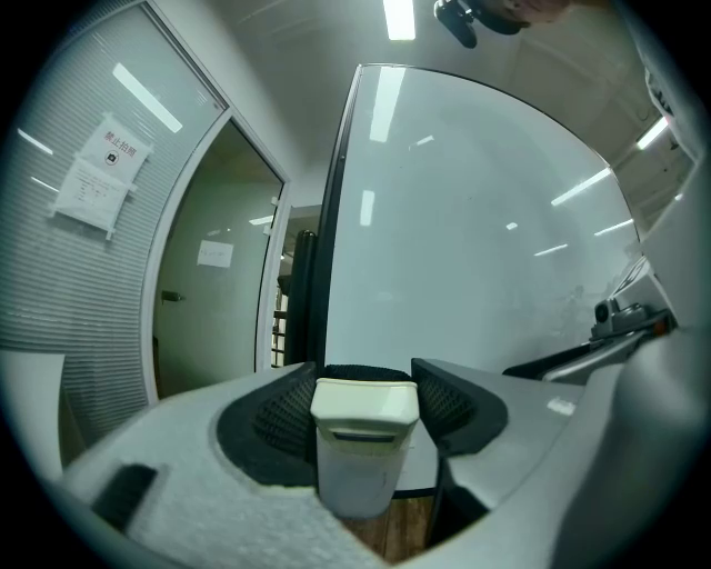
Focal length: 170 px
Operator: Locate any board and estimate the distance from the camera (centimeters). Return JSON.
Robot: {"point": [468, 257], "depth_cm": 16.8}
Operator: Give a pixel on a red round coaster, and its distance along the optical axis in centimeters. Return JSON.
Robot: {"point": null, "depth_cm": null}
